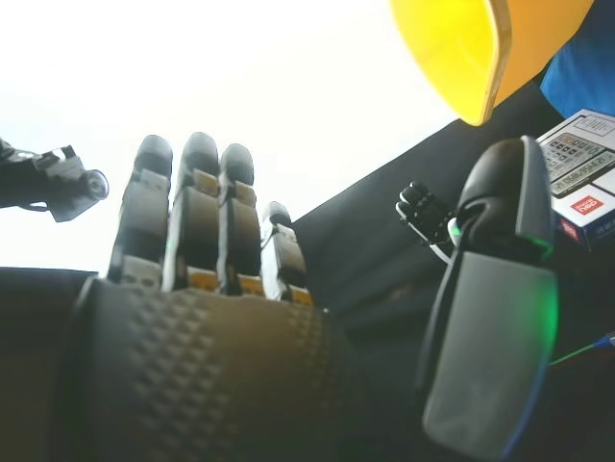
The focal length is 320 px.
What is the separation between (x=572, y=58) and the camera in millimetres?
433

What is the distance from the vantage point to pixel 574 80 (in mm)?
454

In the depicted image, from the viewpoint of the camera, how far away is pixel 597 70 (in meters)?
0.411

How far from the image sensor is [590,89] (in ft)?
1.436

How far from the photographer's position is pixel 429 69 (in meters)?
0.508

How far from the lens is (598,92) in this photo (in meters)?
0.430

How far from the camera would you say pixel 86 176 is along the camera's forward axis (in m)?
0.216
